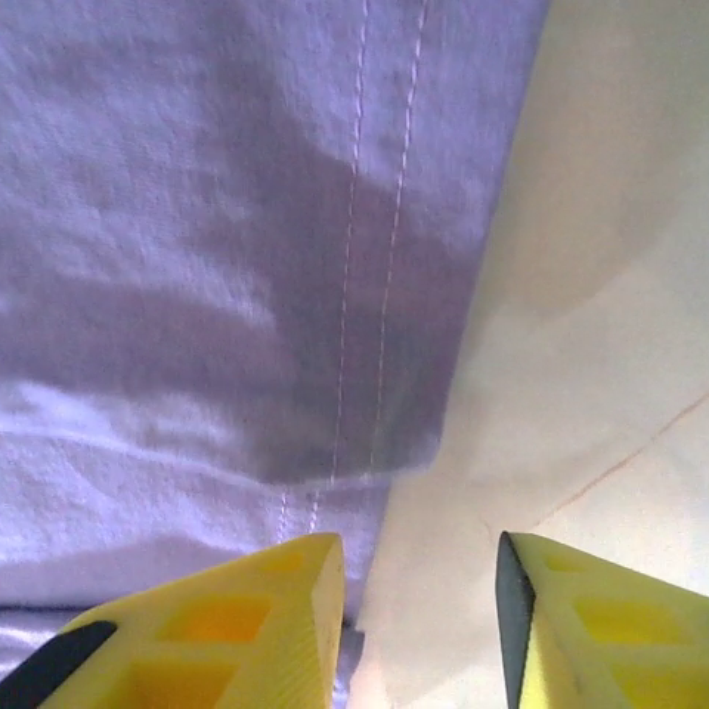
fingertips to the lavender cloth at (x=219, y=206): 0.064 meters
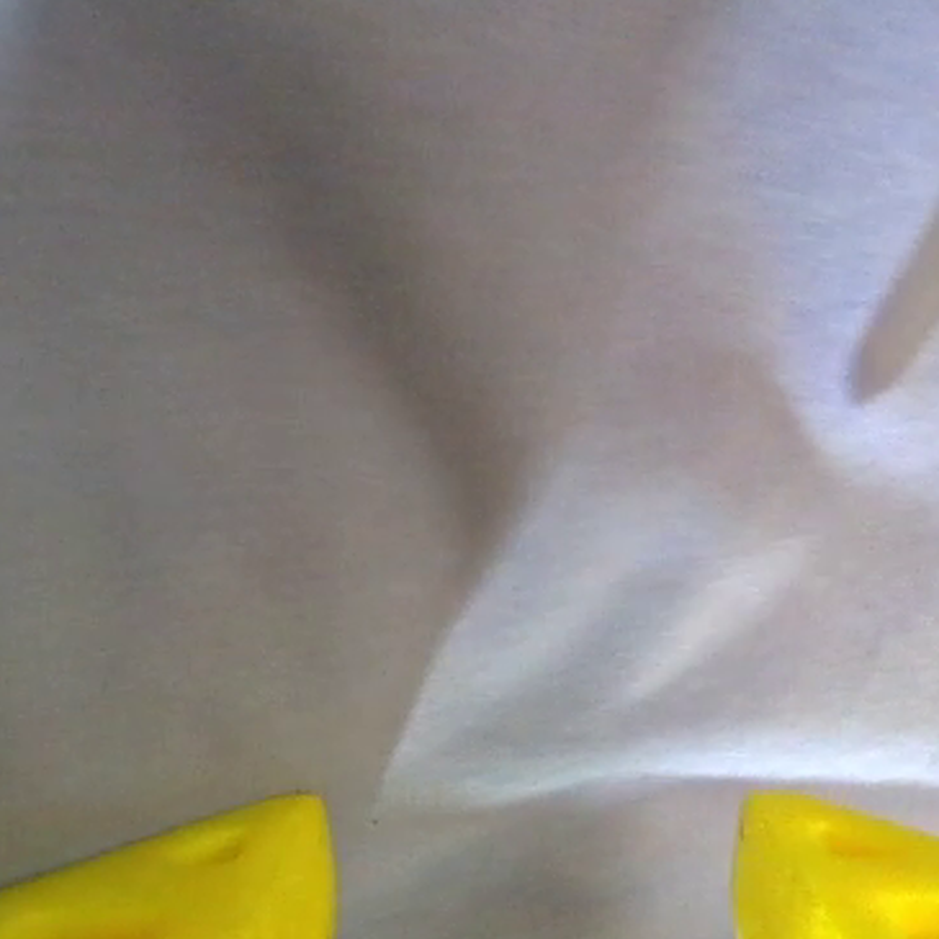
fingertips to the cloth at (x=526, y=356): 0.046 meters
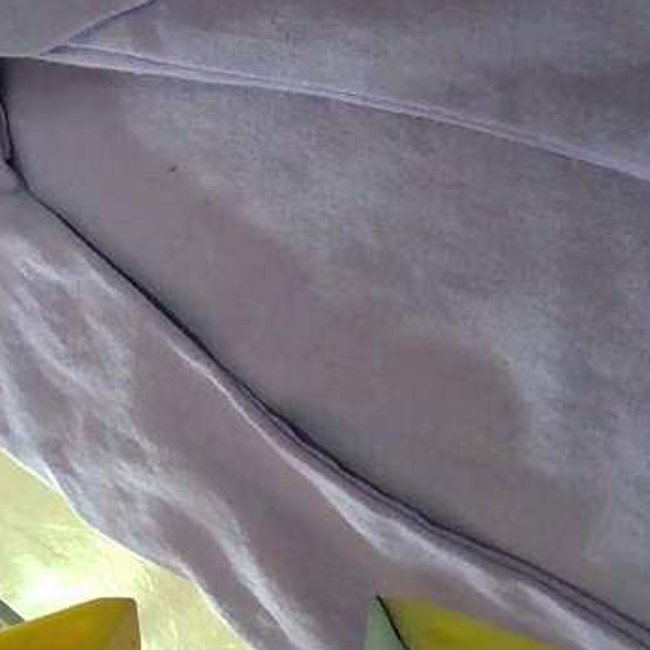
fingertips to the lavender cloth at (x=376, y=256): 0.079 meters
